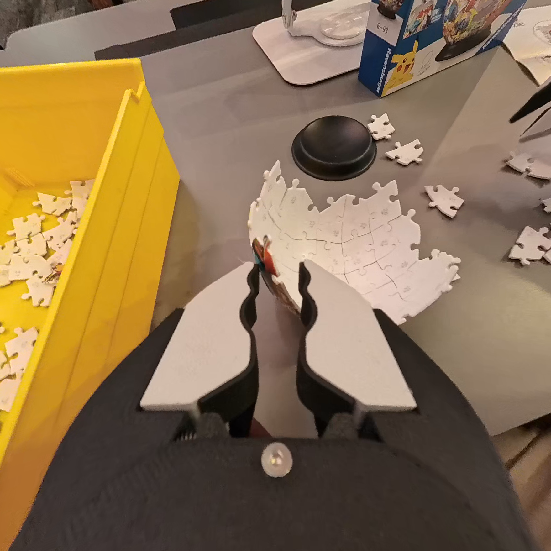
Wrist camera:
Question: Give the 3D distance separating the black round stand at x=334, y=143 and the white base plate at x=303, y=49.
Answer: 19.7 centimetres

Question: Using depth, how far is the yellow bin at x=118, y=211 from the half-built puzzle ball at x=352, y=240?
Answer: 16.6 centimetres

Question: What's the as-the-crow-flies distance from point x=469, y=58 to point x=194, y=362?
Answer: 47.7 centimetres

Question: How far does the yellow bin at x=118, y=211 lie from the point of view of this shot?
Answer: 16.3 centimetres

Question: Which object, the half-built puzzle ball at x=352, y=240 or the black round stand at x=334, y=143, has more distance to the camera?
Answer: the black round stand

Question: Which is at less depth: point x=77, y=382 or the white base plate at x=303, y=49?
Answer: point x=77, y=382

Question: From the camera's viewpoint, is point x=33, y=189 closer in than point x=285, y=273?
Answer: nope

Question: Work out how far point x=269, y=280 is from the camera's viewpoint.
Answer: 14.8 centimetres

